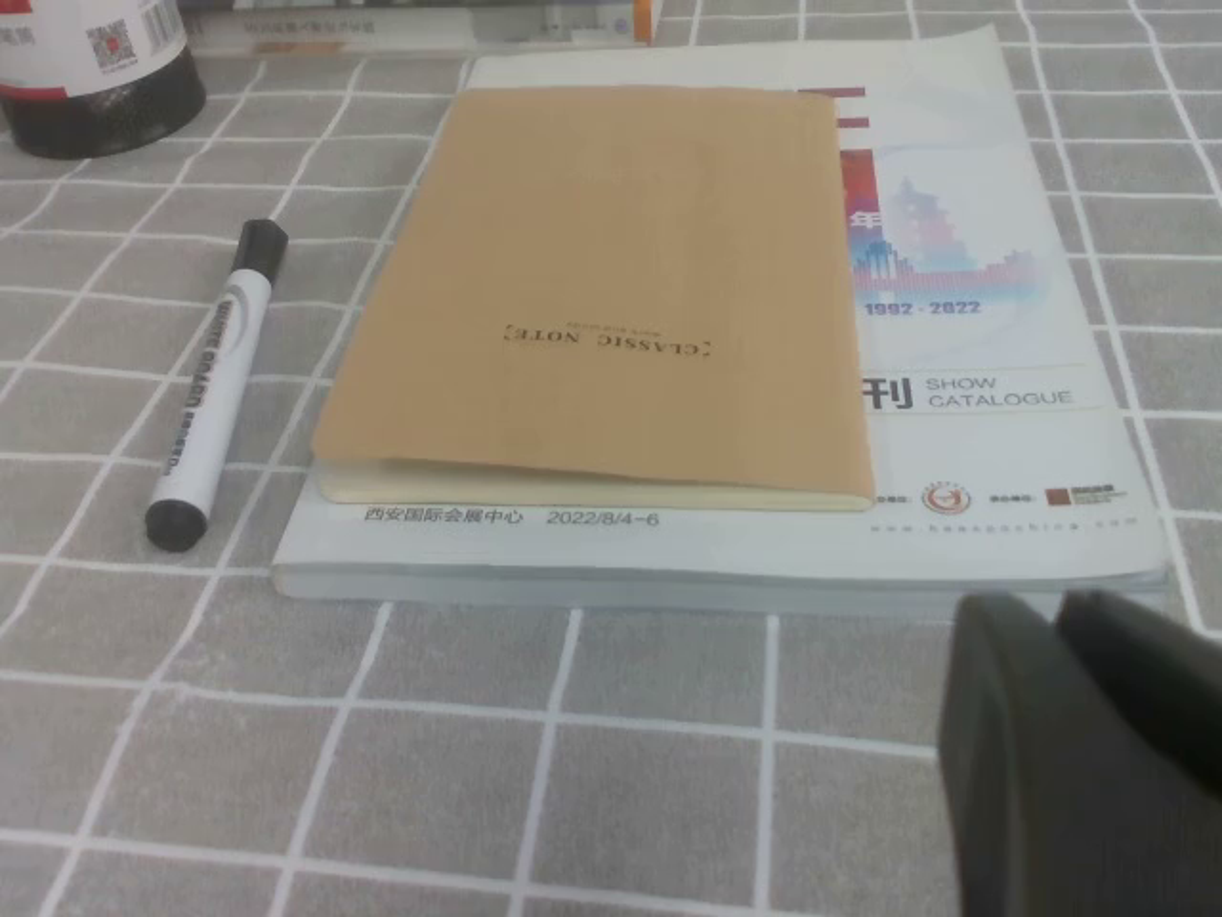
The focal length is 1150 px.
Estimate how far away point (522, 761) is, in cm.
25.7
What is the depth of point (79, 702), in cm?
27.8
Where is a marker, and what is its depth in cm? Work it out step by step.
Location: (207, 392)
Edges: (193, 377), (243, 395)
Apparent size = sqrt((243 - 193)^2 + (395 - 377)^2) = 53 px
Real size ≈ 1.5 cm
Distance from the camera = focal length * real size / apparent size = 1150 * 1.5 / 53 = 32.5 cm
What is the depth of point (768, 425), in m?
0.304
